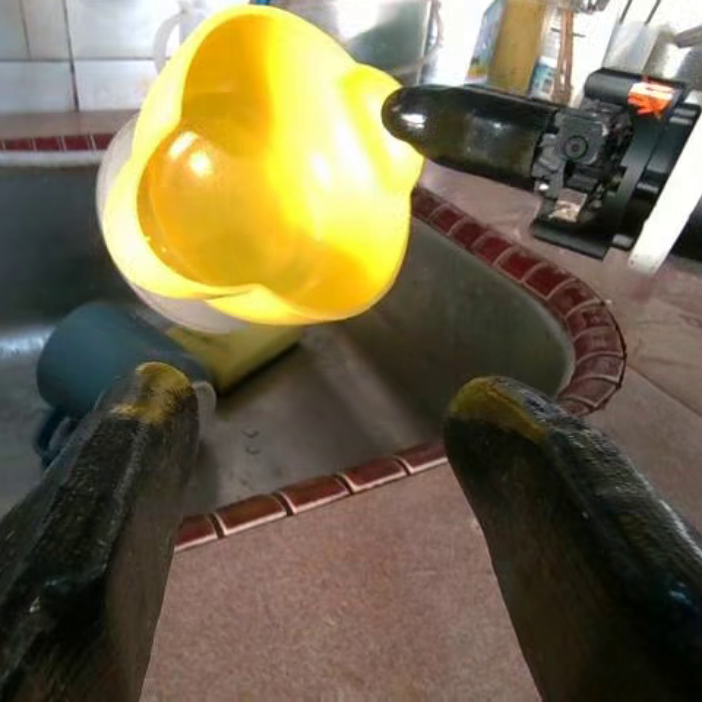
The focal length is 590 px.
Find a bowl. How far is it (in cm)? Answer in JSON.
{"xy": [261, 174], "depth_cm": 24.6}
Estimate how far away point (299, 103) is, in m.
0.238
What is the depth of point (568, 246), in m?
0.188
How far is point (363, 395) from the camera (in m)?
0.428
